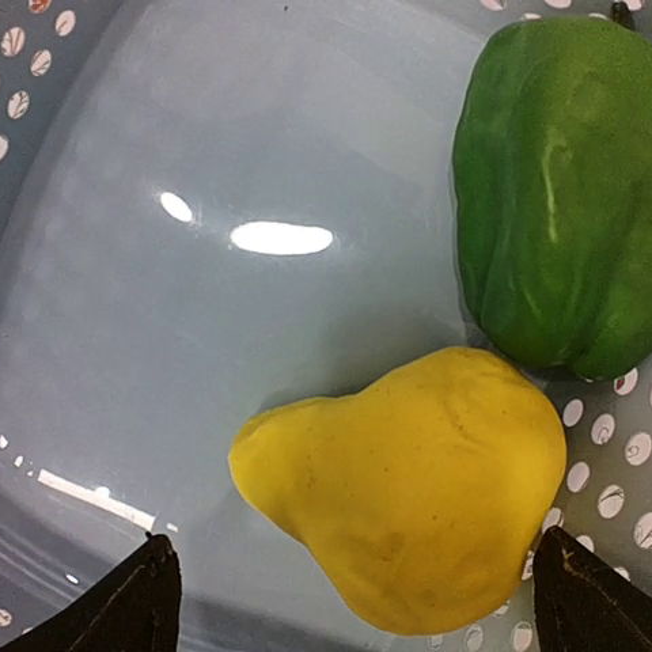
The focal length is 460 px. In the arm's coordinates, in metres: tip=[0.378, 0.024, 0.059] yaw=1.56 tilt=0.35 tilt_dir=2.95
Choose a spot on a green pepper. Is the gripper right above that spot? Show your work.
Green pepper: at (599, 143)
Going straight down, the gripper lands at: (355, 559)
Gap right in the image: about 0.047 m
Gap up in the image: about 0.087 m
Image right, in the arm's axes = (cos(yaw), sin(yaw)) = (cos(1.56), sin(1.56)) = (0.011, 1.000)
Image up, in the arm's axes = (-sin(yaw), cos(yaw)) = (-1.000, 0.011)
Move = gap right * image right + gap up * image up = 0.047 * (0.011, 1.000) + 0.087 * (-1.000, 0.011) = (-0.086, 0.048) m
Target = tip + move = (0.378, 0.024) + (-0.086, 0.048) = (0.292, 0.072) m
Distance to move = sqrt((-0.086)^2 + 0.048^2) = 0.098 m
Lined up (within 0.02 m)? 0.098 >= 0.02, so no
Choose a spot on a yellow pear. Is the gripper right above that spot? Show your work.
Yellow pear: at (416, 482)
Going straight down, the gripper lands at: (355, 559)
Gap right in the image: about 0.012 m
Gap up in the image: about 0.022 m
Image right, in the arm's axes = (cos(yaw), sin(yaw)) = (cos(1.56), sin(1.56)) = (0.011, 1.000)
Image up, in the arm's axes = (-sin(yaw), cos(yaw)) = (-1.000, 0.011)
Move = gap right * image right + gap up * image up = 0.012 * (0.011, 1.000) + 0.022 * (-1.000, 0.011) = (-0.022, 0.012) m
Target = tip + move = (0.378, 0.024) + (-0.022, 0.012) = (0.356, 0.036) m
Distance to move = sqrt((-0.022)^2 + 0.012^2) = 0.025 m
Lined up (within 0.02 m)? 0.025 >= 0.02, so no
